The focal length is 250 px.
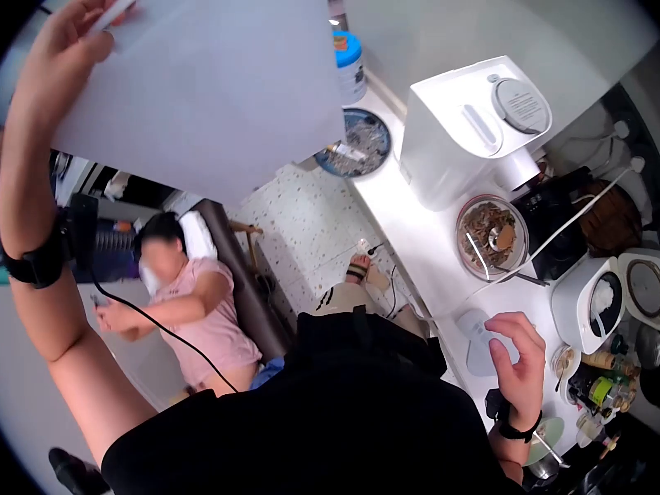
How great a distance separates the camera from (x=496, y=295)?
0.55 m

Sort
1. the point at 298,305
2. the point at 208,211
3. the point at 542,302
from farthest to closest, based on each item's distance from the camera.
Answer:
the point at 298,305, the point at 208,211, the point at 542,302

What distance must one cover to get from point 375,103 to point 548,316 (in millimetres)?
811

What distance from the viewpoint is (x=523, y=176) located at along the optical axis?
0.924 feet

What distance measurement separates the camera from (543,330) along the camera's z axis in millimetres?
511

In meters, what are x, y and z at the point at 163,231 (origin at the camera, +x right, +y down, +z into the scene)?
(-0.693, -0.064, 0.890)

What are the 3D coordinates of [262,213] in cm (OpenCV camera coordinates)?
(-43.8, -22.0, 160.7)

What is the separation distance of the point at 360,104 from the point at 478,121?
0.46 meters

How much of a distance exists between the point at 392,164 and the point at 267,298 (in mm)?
688

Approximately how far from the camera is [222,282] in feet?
2.78

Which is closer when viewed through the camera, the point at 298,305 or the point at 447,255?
the point at 447,255

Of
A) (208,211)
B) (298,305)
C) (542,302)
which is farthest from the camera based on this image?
(298,305)

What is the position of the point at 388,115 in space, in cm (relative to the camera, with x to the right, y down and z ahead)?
(16.1, -37.1, 62.8)

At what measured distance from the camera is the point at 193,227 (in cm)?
93.6

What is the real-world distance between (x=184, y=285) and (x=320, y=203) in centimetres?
94.1

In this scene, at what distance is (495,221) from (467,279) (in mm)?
164

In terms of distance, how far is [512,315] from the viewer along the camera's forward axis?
0.22 m

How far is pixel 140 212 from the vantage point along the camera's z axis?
166.4 centimetres

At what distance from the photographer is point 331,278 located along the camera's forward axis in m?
1.46

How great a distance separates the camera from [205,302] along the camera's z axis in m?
0.71

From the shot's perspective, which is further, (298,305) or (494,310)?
(298,305)

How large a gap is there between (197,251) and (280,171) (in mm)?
910
